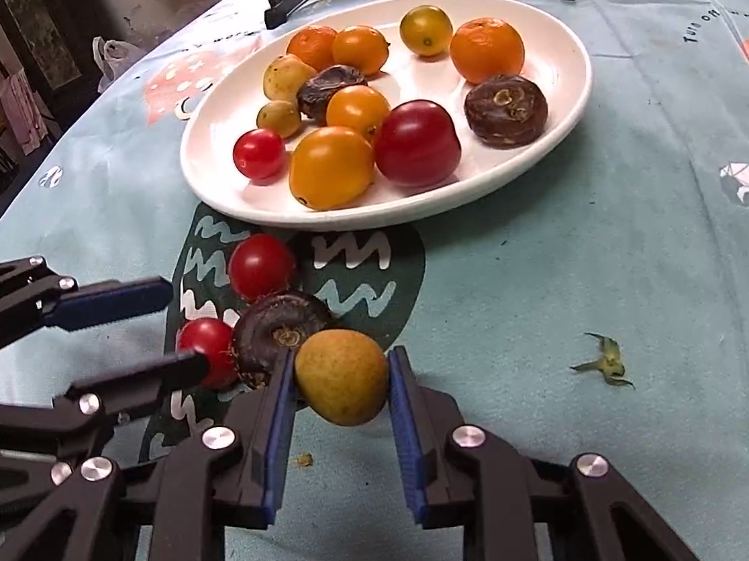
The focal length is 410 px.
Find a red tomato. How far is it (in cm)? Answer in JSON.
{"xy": [261, 265], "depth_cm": 17.4}
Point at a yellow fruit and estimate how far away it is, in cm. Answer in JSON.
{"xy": [341, 376], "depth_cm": 10.5}
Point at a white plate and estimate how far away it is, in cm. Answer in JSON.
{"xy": [565, 46], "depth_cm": 19.8}
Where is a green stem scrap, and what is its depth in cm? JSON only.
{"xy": [605, 358], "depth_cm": 11.9}
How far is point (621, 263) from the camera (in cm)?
13.9
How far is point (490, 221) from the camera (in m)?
0.177
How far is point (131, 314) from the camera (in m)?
0.163
